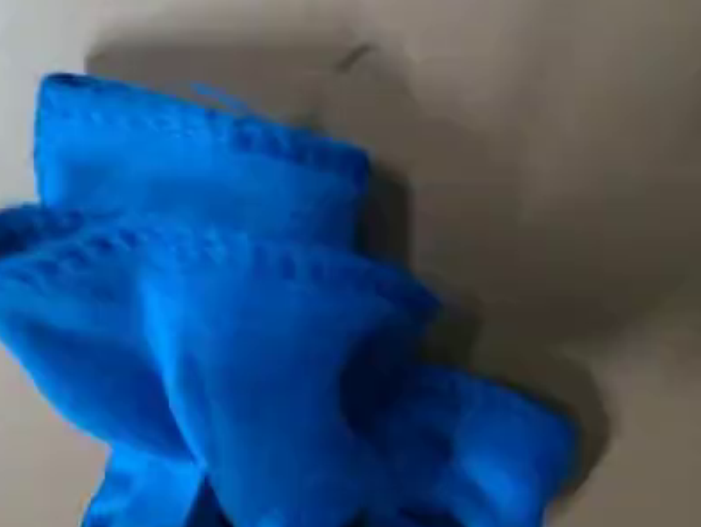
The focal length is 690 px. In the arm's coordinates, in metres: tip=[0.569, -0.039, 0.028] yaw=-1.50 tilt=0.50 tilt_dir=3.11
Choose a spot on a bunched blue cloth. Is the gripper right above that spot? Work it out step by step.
Bunched blue cloth: pixel (246, 339)
Going straight down, the gripper lands at: (283, 495)
Offset right in the image ≈ -0.002 m
Offset up in the image ≈ 0.060 m
Image right, in the arm's axes = (cos(yaw), sin(yaw)) = (cos(-1.50), sin(-1.50)) = (0.071, -0.997)
Image up, in the arm's axes = (-sin(yaw), cos(yaw)) = (0.997, 0.071)
Move = offset right · image right + offset up · image up = -0.002 · (0.071, -0.997) + 0.060 · (0.997, 0.071) = (0.060, 0.006) m
Target = tip + move = (0.569, -0.039) + (0.060, 0.006) = (0.629, -0.033) m
Length of the move = √(0.060² + 0.006²) = 0.060 m
Lined up (within 0.02 m)? 0.060 ≥ 0.02, so no
